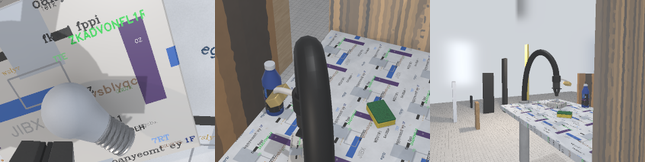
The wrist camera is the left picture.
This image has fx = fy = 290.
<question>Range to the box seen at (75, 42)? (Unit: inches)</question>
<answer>5.5</answer>
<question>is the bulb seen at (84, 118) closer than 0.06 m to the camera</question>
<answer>nope</answer>
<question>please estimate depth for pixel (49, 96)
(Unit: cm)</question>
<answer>13.3</answer>
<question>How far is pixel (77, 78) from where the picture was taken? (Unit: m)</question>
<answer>0.148</answer>
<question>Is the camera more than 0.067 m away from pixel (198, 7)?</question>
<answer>yep</answer>
